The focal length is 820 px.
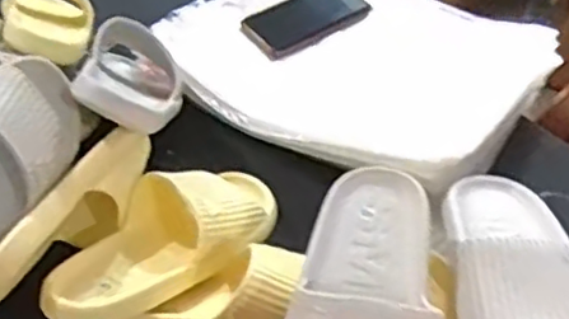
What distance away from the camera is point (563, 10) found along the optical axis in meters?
2.304

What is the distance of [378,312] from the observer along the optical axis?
0.560 m

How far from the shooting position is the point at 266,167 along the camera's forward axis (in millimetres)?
904

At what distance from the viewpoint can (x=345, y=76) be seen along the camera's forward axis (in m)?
1.064

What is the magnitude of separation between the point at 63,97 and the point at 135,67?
21.5 centimetres

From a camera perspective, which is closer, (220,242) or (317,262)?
(317,262)

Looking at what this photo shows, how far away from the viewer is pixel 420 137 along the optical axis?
3.451 ft

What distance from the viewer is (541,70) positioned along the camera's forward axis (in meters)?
1.019

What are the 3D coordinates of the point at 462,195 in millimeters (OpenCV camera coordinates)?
(163, 33, 772)

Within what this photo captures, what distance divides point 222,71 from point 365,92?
18.6cm

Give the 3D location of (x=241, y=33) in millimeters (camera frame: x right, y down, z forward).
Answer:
(-55, -157, 1029)

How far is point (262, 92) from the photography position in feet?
3.431

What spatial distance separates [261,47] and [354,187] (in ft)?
1.218

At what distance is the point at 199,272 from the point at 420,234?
0.654 ft

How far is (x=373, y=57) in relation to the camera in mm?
1064

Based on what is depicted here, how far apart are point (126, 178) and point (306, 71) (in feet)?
1.266

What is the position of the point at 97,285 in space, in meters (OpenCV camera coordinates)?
(-0.160, 0.108, 0.687)

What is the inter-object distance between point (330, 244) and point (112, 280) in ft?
0.634

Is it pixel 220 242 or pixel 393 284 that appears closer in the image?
pixel 393 284

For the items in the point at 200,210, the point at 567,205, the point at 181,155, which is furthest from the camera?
the point at 181,155

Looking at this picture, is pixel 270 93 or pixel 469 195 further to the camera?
pixel 270 93

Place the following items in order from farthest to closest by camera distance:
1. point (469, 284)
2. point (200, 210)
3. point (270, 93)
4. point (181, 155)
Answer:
point (270, 93)
point (181, 155)
point (200, 210)
point (469, 284)

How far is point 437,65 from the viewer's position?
3.464ft
